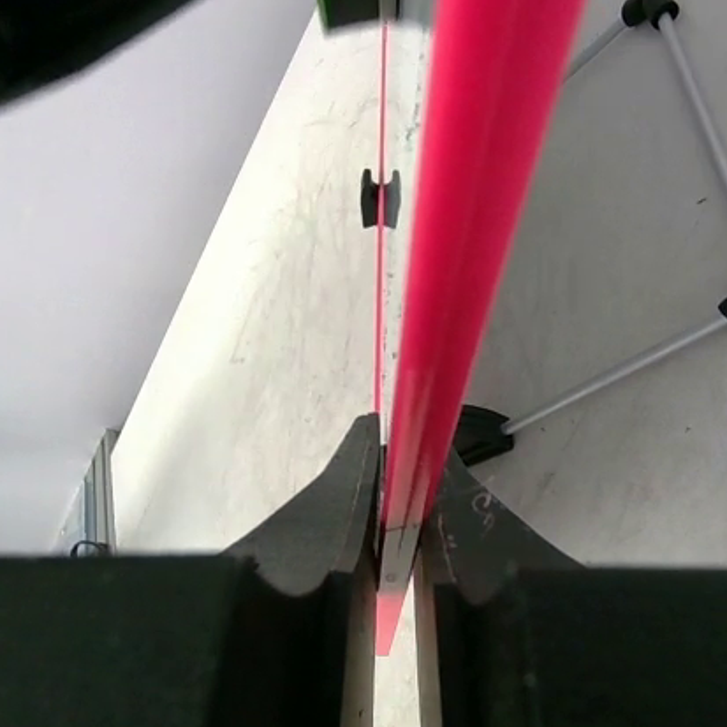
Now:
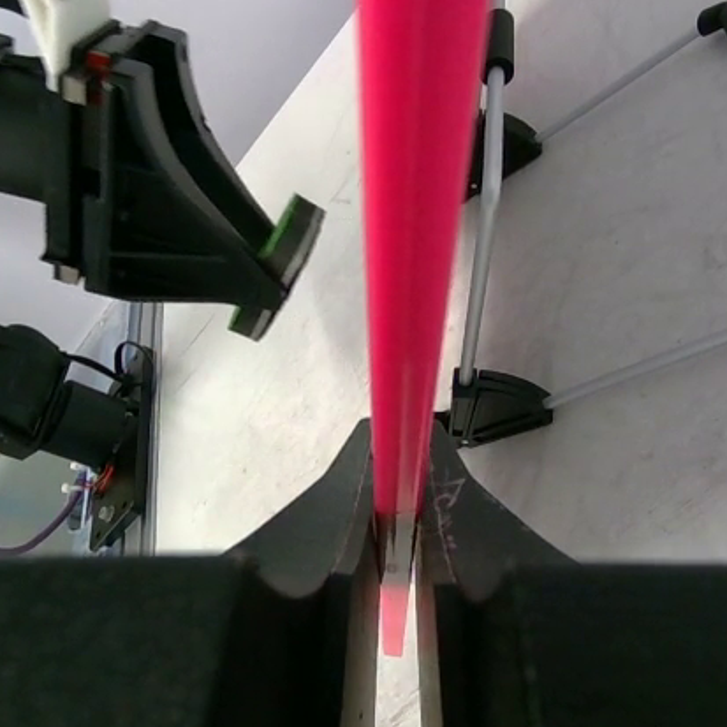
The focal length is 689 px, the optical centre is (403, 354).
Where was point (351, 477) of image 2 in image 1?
on the gripper
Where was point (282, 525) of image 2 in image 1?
on the gripper
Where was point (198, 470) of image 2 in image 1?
hidden
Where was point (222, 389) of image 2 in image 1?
hidden
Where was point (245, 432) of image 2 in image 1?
hidden
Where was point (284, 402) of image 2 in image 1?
hidden
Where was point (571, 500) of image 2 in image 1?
hidden
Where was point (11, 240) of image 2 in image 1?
out of view
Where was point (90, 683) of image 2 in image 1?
on the gripper
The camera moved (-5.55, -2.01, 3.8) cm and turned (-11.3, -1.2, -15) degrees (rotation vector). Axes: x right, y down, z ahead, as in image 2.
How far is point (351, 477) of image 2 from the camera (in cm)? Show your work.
In image 1: it moves with the camera, so can't triangulate
Estimated depth ≈ 11.1 cm
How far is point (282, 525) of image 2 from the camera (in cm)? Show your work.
In image 1: it moves with the camera, so can't triangulate
Estimated depth ≈ 9.1 cm
